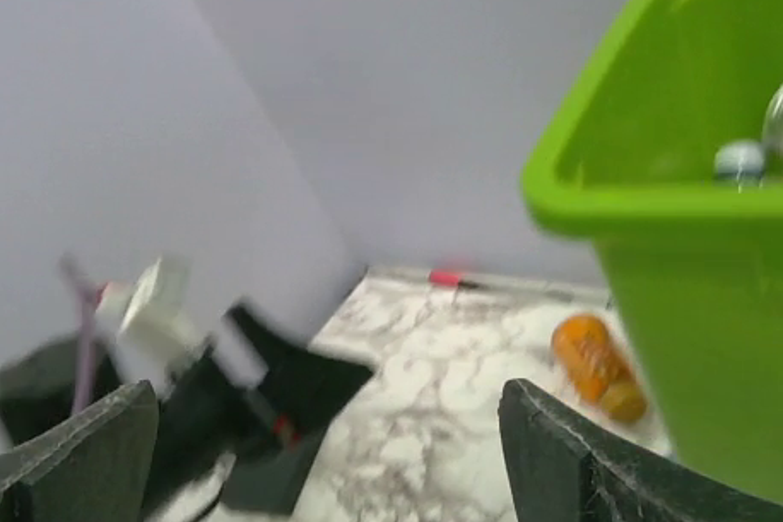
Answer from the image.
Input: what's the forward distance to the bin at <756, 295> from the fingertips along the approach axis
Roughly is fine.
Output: 4 inches
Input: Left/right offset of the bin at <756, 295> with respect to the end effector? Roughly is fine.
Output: 7 inches right
